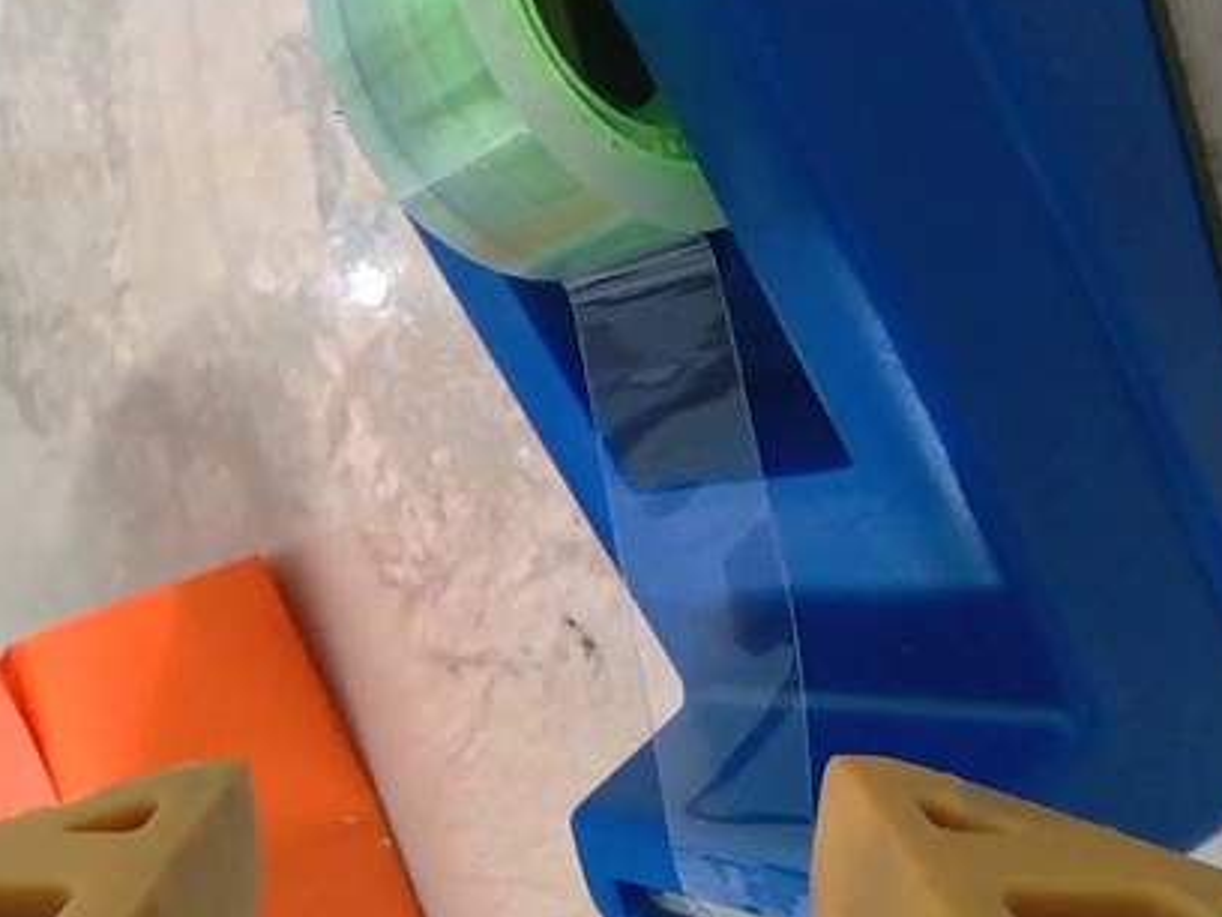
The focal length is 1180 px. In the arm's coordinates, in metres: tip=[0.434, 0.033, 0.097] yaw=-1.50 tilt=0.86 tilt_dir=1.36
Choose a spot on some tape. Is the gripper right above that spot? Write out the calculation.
Tape: pixel (492, 85)
Where the gripper would land: (830, 657)
Error right in the image: about -0.011 m
Error up in the image: about 0.055 m
Image right, in the arm's axes = (cos(yaw), sin(yaw)) = (cos(-1.50), sin(-1.50)) = (0.071, -0.997)
Image up, in the arm's axes = (-sin(yaw), cos(yaw)) = (0.997, 0.071)
Move = error right * image right + error up * image up = -0.011 * (0.071, -0.997) + 0.055 * (0.997, 0.071) = (0.054, 0.015) m
Goal = tip + move = (0.434, 0.033) + (0.054, 0.015) = (0.488, 0.048) m
Distance to move = sqrt(0.054^2 + 0.015^2) = 0.056 m
Lined up (within 0.02 m)? 0.056 >= 0.02, so no
